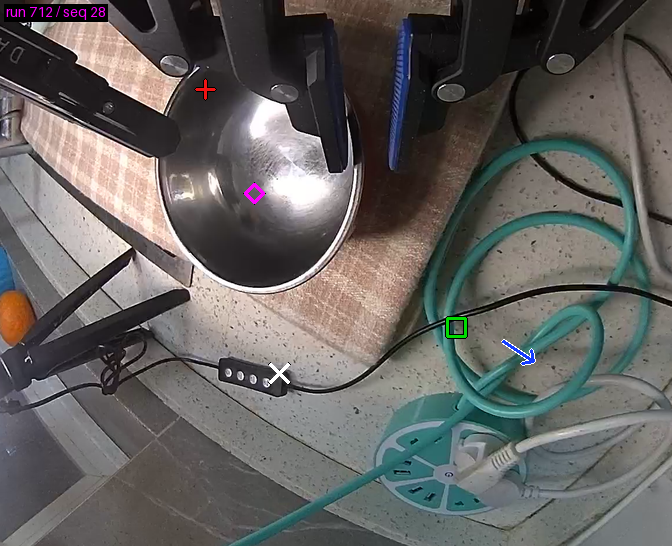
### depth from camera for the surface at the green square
roughly 21.9 cm

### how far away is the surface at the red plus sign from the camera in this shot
roughly 14.4 cm

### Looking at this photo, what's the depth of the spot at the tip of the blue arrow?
roughly 20.4 cm

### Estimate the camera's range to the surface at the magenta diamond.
roughly 16.9 cm

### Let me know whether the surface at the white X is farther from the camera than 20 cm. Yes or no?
yes

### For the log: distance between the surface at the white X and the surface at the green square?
roughly 14.7 cm

